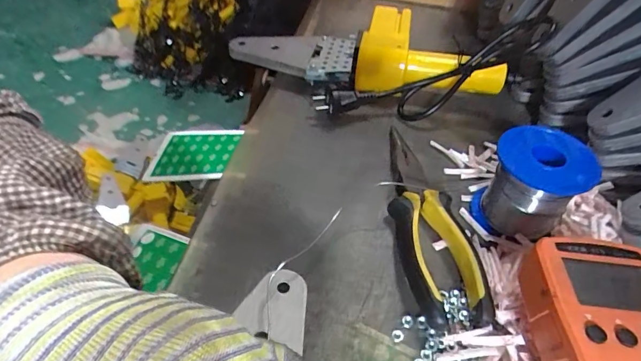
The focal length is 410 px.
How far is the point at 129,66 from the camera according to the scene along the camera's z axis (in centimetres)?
198.6

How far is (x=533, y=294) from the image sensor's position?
8.30 inches

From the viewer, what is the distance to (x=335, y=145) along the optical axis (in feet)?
1.148

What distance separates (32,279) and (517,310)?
0.241 metres

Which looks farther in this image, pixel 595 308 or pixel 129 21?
pixel 129 21

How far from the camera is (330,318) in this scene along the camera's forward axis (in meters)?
0.246

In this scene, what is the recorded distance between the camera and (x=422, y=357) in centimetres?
23.3

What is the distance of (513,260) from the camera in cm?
27.0

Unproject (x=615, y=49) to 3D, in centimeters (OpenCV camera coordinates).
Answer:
(22.5, -10.0, 31.3)

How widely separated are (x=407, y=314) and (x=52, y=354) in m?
0.188

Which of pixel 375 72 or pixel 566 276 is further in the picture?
pixel 375 72

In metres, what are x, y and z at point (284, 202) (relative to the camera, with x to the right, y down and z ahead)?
(-0.026, 0.017, 0.305)

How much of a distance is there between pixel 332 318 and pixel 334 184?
0.108 m

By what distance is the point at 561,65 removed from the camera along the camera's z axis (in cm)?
33.2

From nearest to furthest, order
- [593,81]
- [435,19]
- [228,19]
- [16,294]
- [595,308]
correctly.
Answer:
[16,294]
[595,308]
[593,81]
[435,19]
[228,19]

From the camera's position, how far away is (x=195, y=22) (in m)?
2.125

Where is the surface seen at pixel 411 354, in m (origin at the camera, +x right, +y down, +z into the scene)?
(0.052, 0.100, 0.235)

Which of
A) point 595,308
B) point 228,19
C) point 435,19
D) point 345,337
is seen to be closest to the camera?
point 595,308

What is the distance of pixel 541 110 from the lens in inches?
14.70

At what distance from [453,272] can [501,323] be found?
0.046 m

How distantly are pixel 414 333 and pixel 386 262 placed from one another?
50mm

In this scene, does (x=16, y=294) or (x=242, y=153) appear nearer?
(x=16, y=294)
